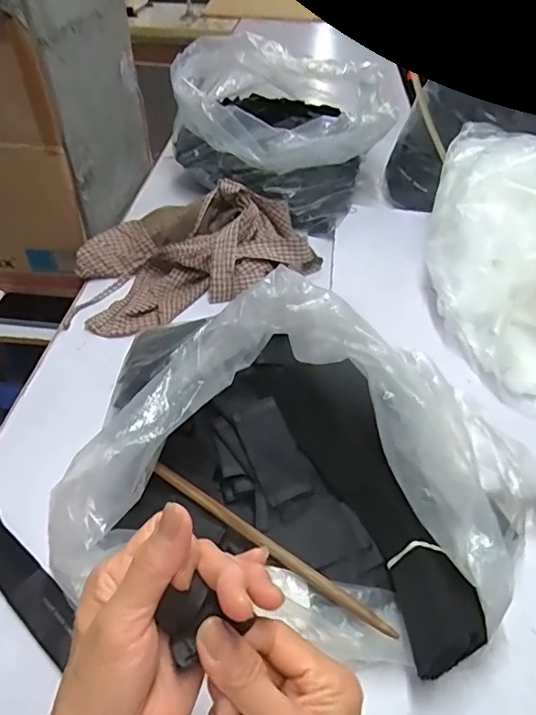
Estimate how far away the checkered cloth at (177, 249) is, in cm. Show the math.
Edge pixels: (63, 325), (307, 239)
Actual span ~ 40.8 cm
Span in pixels = sqrt((307 - 63)**2 + (325 - 239)**2) = 259 px
Focal length ~ 520 px
Depth = focal length * actual span / span in pixels = 520 * 40.8 / 259 = 81.9 cm
